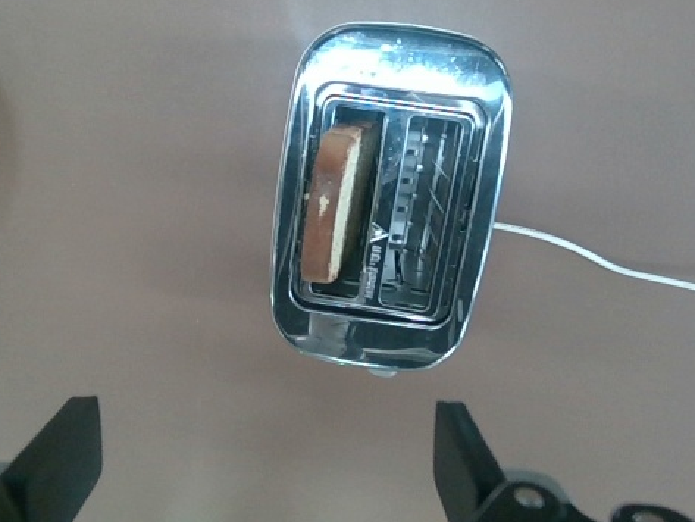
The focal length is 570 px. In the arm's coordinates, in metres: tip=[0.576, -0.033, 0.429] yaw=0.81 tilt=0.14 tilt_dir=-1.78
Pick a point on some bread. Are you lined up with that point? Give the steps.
Bread: at (337, 206)
Where the gripper would land: (327, 242)
Error right in the image: about 0.006 m
Error up in the image: about 0.024 m
Image right, in the arm's axes = (cos(yaw), sin(yaw)) = (cos(0.81), sin(0.81)) = (0.689, 0.724)
Image up, in the arm's axes = (-sin(yaw), cos(yaw)) = (-0.724, 0.689)
Move = error right * image right + error up * image up = 0.006 * (0.689, 0.724) + 0.024 * (-0.724, 0.689) = (-0.013, 0.021) m
New position = tip + move = (0.576, -0.033) + (-0.013, 0.021) = (0.563, -0.012) m
Distance to move = sqrt((-0.013)^2 + 0.021^2) = 0.025 m
Lined up (within 0.02 m)? 0.025 >= 0.02, so no
